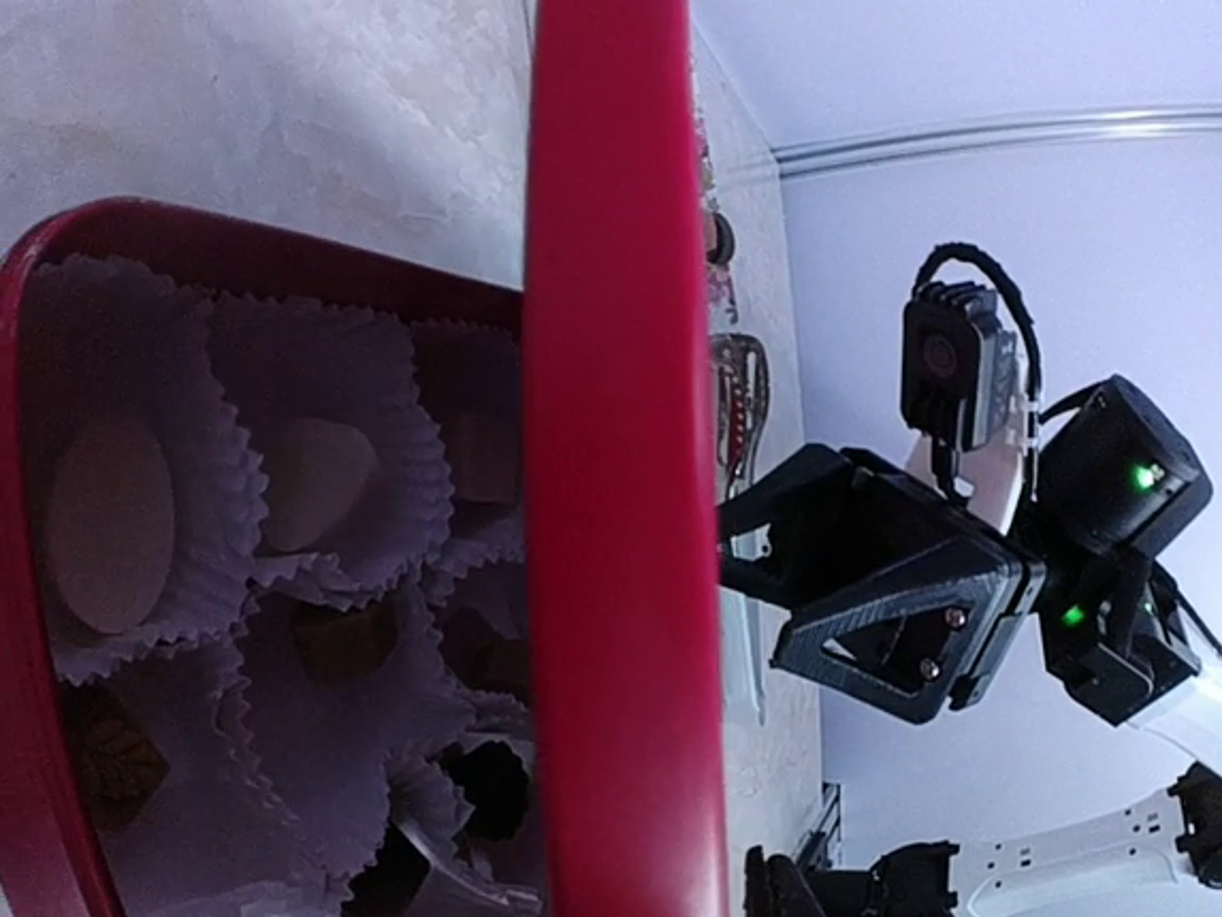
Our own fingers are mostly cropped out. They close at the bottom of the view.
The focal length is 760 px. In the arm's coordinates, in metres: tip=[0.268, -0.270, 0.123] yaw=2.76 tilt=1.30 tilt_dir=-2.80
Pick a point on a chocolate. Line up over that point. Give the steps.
Chocolate: at (344, 645)
Where the gripper would land: (270, 817)
Gap right in the image ≈ 0.026 m
Gap up in the image ≈ 0.037 m
Image right, in the arm's axes = (cos(yaw), sin(yaw)) = (cos(2.76), sin(2.76)) = (-0.928, 0.372)
Image up, in the arm's axes = (-sin(yaw), cos(yaw)) = (-0.372, -0.928)
Move = gap right · image right + gap up · image up = 0.026 · (-0.928, 0.372) + 0.037 · (-0.372, -0.928) = (-0.038, -0.025) m
New position = tip + move = (0.268, -0.270) + (-0.038, -0.025) = (0.230, -0.295) m
Length of the move = √((-0.038)² + (-0.025)²) = 0.045 m
Lined up before the move (within 0.02 m)? 0.045 ≥ 0.02, so no
